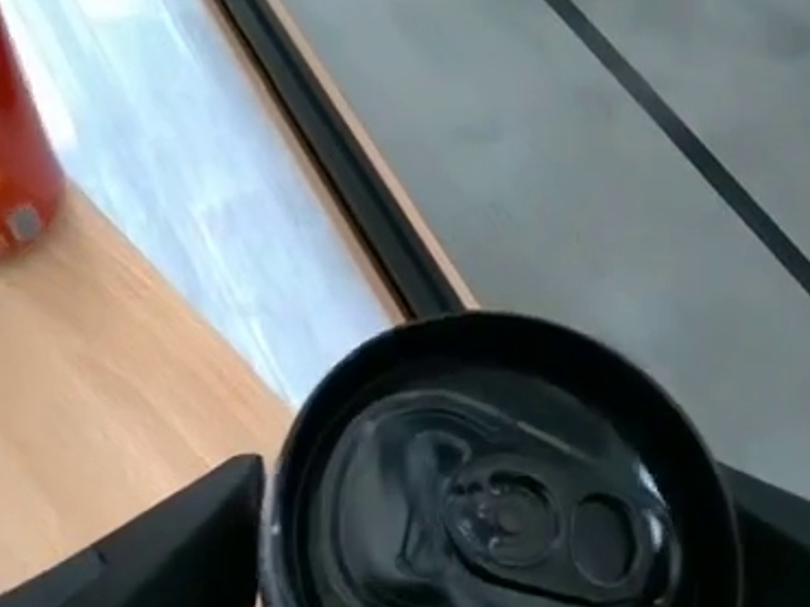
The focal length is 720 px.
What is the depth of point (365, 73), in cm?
168.7
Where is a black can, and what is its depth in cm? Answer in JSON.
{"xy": [498, 542], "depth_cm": 8.5}
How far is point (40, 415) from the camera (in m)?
0.24
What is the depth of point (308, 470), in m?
0.09
